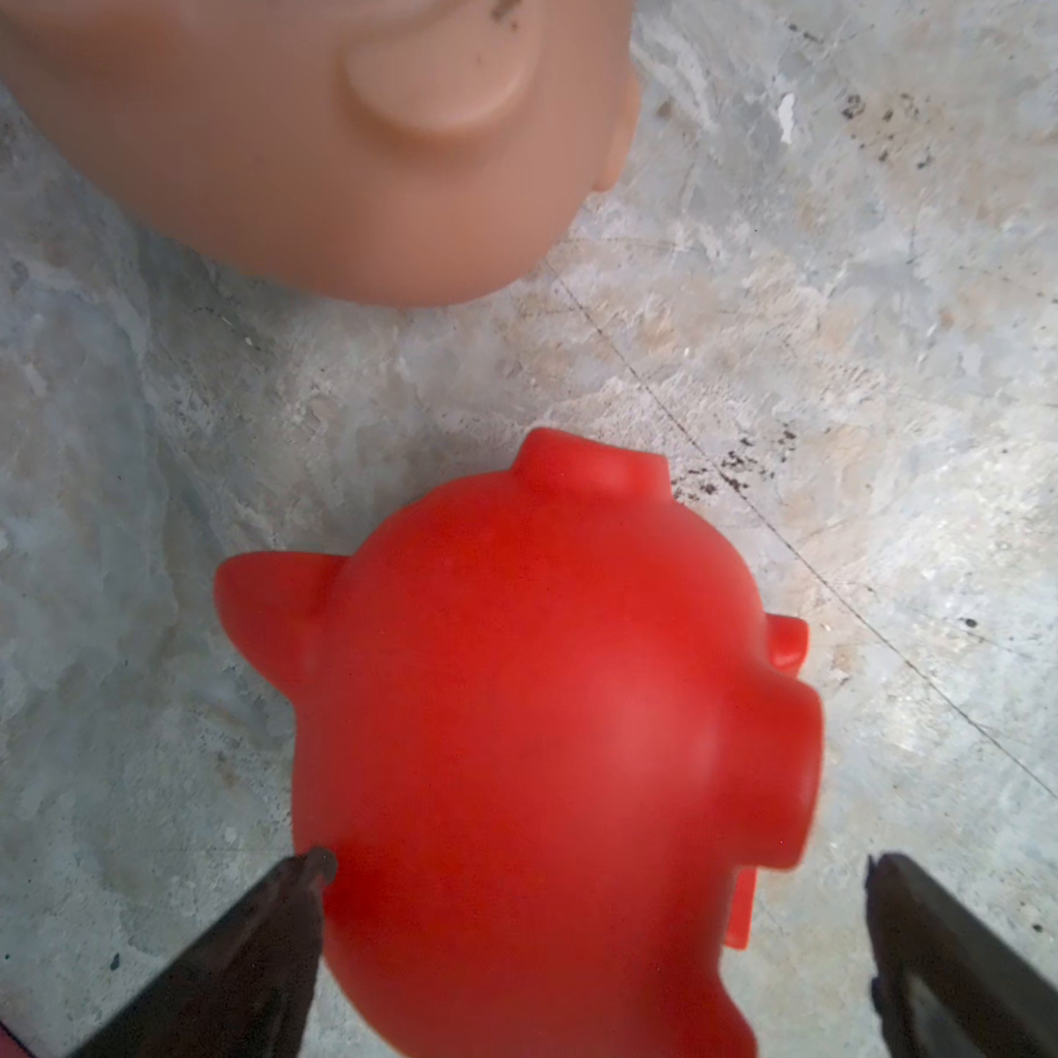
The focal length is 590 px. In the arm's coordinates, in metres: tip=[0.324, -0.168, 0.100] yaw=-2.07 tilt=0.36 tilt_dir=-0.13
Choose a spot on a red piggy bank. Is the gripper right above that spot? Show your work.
Red piggy bank: at (560, 755)
Spot straight below the gripper: (592, 876)
Offset right in the picture ≈ -0.004 m
Offset up in the picture ≈ 0.022 m
Picture right, in the arm's axes = (cos(yaw), sin(yaw)) = (cos(-2.07), sin(-2.07)) = (-0.479, -0.878)
Picture up, in the arm's axes = (-sin(yaw), cos(yaw)) = (0.878, -0.479)
Move = offset right · picture right + offset up · picture up = -0.004 · (-0.479, -0.878) + 0.022 · (0.878, -0.479) = (0.021, -0.007) m
Target = tip + move = (0.324, -0.168) + (0.021, -0.007) = (0.345, -0.175) m
Distance to move = √(0.021² + (-0.007)²) = 0.022 m
Lined up (within 0.02 m)? 0.022 ≥ 0.02, so no
